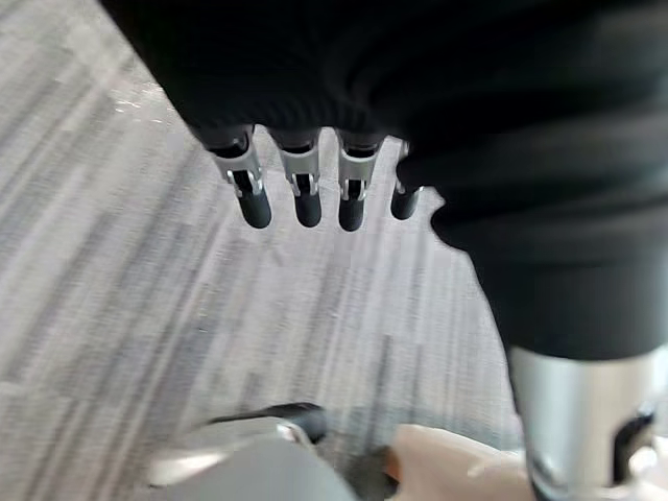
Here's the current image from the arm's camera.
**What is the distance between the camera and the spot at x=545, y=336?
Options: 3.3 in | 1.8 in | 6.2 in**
3.3 in

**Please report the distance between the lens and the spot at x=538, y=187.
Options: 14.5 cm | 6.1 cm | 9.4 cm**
6.1 cm

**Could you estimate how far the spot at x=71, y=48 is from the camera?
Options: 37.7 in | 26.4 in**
26.4 in

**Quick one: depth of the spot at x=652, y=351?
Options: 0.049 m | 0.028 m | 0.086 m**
0.086 m

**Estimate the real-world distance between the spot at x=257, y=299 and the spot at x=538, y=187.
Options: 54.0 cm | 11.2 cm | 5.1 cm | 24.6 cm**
54.0 cm

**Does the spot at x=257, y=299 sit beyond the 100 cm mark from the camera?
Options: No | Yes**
No

